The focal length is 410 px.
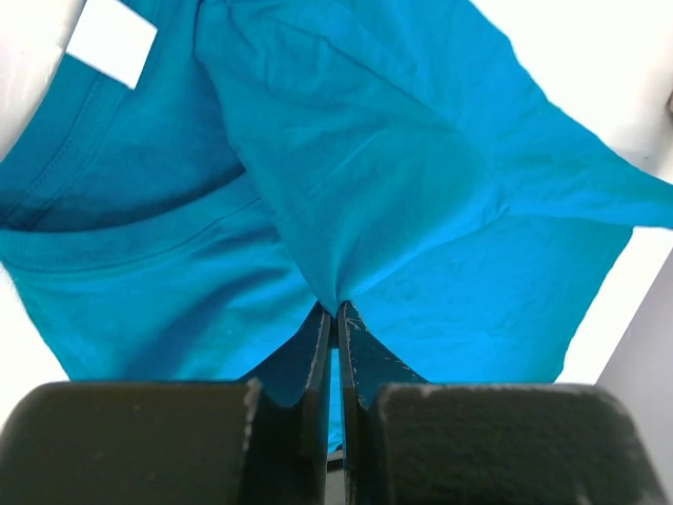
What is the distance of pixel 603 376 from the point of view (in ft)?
2.431

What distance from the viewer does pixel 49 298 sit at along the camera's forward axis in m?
0.176

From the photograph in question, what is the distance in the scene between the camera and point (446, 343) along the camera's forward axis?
37.2 centimetres

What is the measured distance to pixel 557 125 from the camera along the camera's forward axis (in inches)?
12.68

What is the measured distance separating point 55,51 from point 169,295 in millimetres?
114

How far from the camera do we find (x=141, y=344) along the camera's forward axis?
0.209 metres

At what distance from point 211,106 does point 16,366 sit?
5.82 inches

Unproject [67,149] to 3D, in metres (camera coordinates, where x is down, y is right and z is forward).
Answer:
(-0.044, -0.105, 0.161)

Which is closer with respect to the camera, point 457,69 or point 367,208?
point 367,208

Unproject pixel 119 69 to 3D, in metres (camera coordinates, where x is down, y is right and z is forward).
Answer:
(-0.074, -0.083, 0.156)

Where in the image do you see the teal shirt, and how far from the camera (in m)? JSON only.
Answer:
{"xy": [421, 158], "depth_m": 0.239}

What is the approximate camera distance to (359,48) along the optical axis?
0.699ft

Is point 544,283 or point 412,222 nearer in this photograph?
point 412,222

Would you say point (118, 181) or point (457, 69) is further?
point (457, 69)

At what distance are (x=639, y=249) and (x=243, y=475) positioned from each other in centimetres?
71.1

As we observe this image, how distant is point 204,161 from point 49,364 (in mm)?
120

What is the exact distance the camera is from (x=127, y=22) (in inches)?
5.99

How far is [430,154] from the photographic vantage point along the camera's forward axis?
0.799 ft
